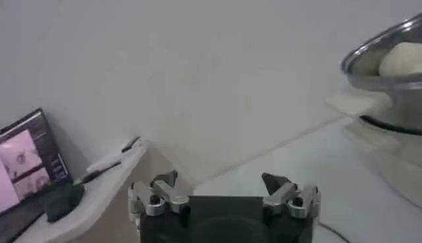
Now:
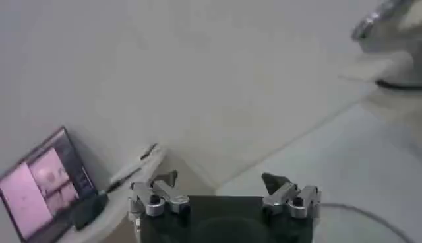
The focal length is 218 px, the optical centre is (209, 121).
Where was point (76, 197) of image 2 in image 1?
[48, 183]
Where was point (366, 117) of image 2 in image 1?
[342, 136]
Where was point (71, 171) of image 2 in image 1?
[45, 155]
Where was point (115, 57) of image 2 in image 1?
[105, 44]
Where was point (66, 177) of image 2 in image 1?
[39, 162]
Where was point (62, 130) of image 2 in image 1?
[38, 112]
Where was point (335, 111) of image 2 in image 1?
[314, 126]
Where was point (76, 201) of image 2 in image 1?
[48, 187]
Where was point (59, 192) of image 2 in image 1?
[29, 176]
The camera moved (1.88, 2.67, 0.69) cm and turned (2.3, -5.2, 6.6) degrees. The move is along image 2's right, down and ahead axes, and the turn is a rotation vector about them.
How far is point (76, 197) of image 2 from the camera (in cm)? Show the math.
In image 1: (48, 183)
Lens distortion: small
Without the rotation = (48, 183) rotated by (-2.3, 5.2, -6.6) degrees = (83, 205)
Disparity in y = 205 - 197 = 8 px, too small to triangulate
Estimated depth ~ 69.1 cm
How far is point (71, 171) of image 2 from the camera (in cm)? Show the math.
In image 1: (45, 155)
Lens distortion: small
Without the rotation = (45, 155) rotated by (-2.3, 5.2, -6.6) degrees = (78, 178)
Disparity in x = 78 - 71 = 7 px, too small to triangulate
Estimated depth ~ 70.0 cm
